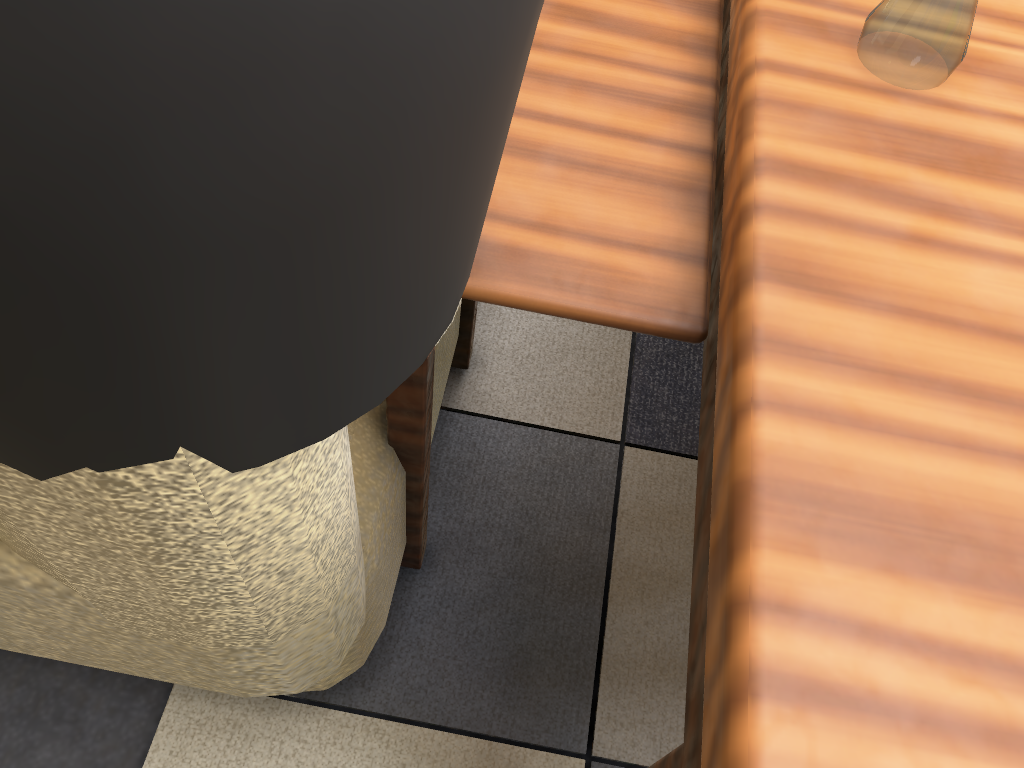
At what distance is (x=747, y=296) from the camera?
0.504m

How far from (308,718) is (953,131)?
36.78 inches

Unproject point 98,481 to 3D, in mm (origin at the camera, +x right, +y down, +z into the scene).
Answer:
(-199, 47, 408)

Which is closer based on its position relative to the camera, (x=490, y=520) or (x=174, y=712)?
(x=174, y=712)

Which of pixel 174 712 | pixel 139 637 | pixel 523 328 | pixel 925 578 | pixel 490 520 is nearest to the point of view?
pixel 925 578

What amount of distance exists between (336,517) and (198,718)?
61.1 cm

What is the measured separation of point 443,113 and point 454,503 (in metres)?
0.970

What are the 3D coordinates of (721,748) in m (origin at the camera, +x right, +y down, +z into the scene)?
(0.092, 0.160, 0.373)

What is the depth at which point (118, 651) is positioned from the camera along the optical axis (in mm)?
708

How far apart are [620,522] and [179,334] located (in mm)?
995

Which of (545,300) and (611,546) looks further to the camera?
(611,546)

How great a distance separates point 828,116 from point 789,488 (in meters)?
0.304

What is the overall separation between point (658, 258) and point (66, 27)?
44.9cm

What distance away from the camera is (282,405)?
0.391 m

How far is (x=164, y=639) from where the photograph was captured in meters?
0.647

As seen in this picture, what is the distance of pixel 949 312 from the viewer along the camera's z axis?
1.666 ft

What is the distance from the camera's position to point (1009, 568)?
16.50 inches

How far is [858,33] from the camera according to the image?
0.656 metres

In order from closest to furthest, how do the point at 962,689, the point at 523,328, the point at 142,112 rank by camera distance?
the point at 142,112
the point at 962,689
the point at 523,328

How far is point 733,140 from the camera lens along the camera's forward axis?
611mm

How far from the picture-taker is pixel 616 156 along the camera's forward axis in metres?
0.641

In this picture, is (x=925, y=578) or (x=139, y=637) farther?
(x=139, y=637)

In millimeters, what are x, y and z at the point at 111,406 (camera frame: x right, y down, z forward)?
(-161, 9, 342)
